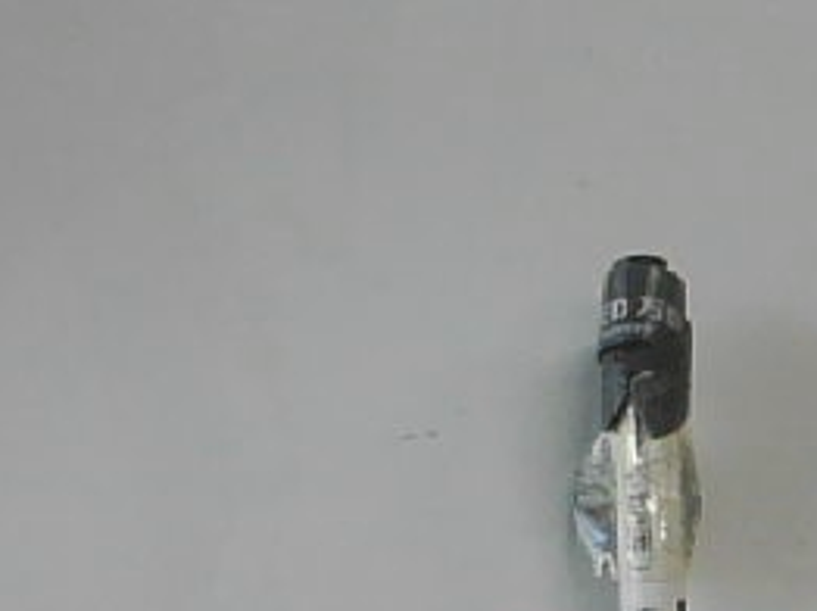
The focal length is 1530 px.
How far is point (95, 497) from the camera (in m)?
0.371
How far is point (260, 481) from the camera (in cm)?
37.0
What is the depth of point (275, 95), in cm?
38.9
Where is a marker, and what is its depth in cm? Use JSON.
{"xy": [634, 481], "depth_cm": 34.1}
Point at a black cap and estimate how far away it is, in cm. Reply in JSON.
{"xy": [650, 335], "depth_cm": 34.2}
